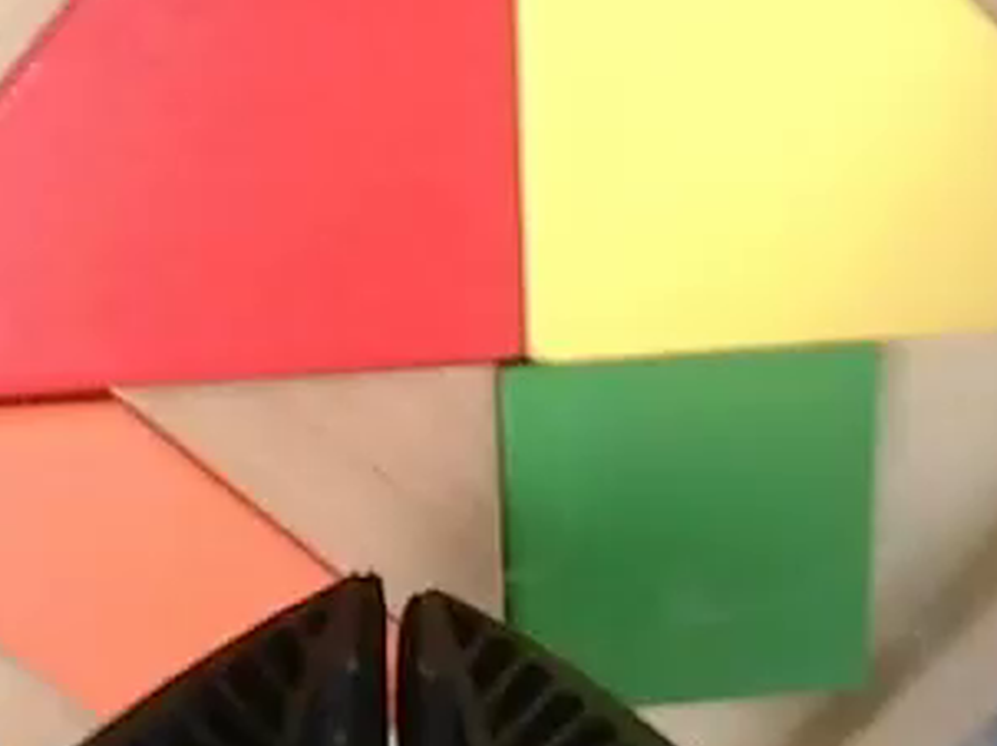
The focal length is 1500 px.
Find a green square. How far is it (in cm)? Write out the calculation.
Location: (688, 500)
Endpoints: (505, 534), (868, 520)
Span in pixels = √((868 − 505)² + (534 − 520)²) = 363 px
Actual span ≈ 3.5 cm
Distance = focal length × actual span ÷ span in pixels = 1500 × 3.5 ÷ 363 = 14.5 cm
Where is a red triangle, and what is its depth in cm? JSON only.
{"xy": [242, 169], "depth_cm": 13.2}
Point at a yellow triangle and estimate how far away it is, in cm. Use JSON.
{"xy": [790, 143], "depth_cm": 13.5}
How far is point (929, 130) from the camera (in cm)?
13.6
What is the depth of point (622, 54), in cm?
13.2
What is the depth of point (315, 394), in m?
0.14
